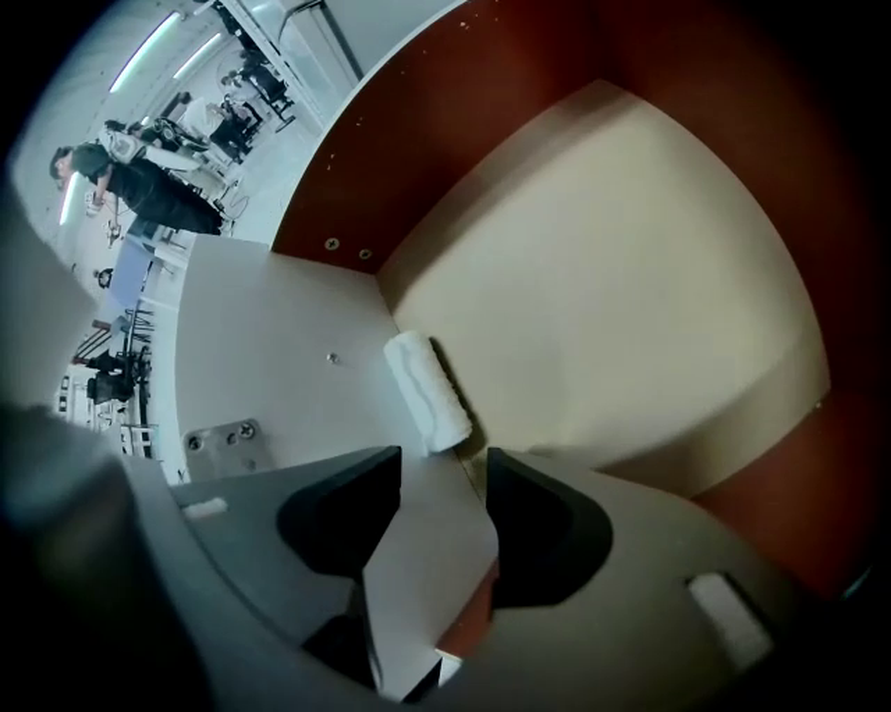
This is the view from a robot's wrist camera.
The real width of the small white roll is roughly 32 millimetres.
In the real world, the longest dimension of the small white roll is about 81 millimetres.
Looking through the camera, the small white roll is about 135 millimetres away.
